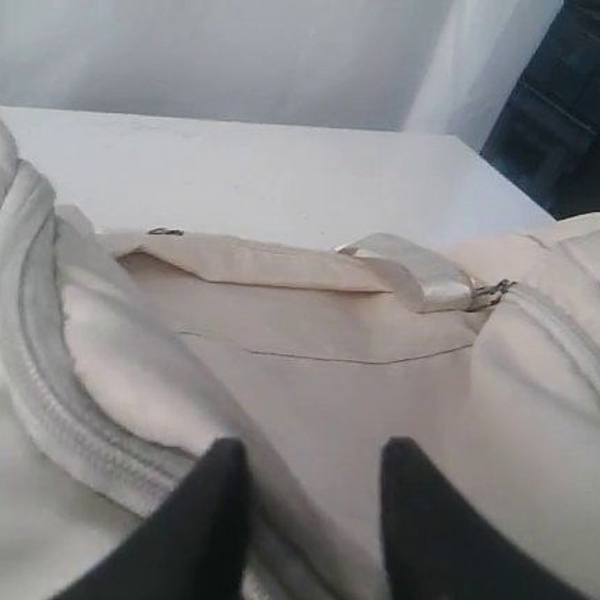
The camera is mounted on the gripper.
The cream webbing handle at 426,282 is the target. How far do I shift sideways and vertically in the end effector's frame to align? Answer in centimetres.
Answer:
Move the gripper 6.9cm right and 5.7cm down.
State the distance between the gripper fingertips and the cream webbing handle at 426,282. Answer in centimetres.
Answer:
The gap is 29.4cm.
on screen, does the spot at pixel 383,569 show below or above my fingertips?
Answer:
The spot at pixel 383,569 appears below the fingertips in the camera image.
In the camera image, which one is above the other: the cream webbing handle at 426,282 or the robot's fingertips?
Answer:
The cream webbing handle at 426,282 appears above the robot's fingertips in the camera image.
